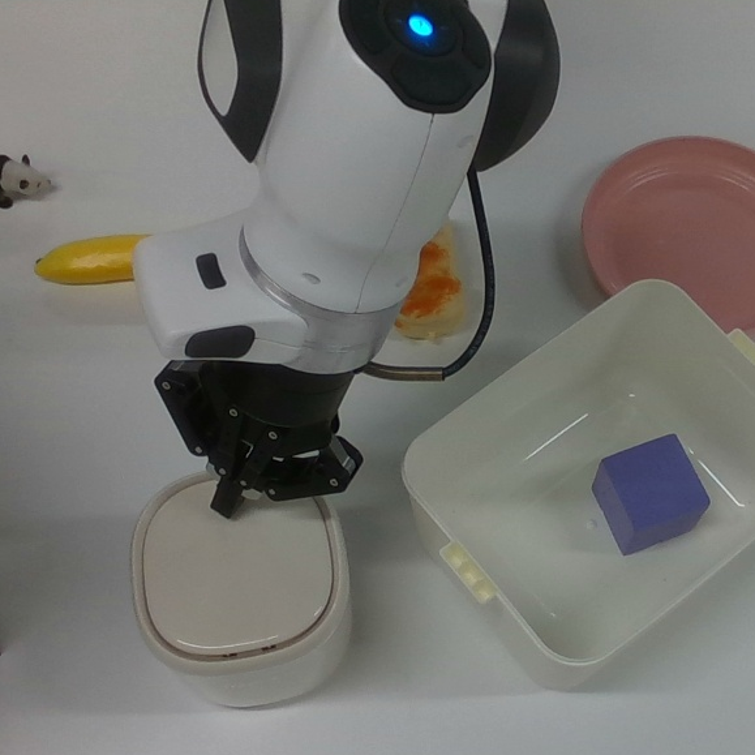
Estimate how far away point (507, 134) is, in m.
0.595
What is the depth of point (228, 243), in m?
0.560
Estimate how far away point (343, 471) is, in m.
0.665
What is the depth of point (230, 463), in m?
0.687
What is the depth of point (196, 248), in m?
0.556
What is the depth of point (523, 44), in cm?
57.5
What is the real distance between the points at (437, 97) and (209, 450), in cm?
30.5
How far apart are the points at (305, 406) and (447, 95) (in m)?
0.201
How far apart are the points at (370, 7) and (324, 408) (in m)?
0.223
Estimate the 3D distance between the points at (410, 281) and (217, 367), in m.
0.125
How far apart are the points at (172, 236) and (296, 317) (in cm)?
7.5
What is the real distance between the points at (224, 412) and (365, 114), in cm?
23.7
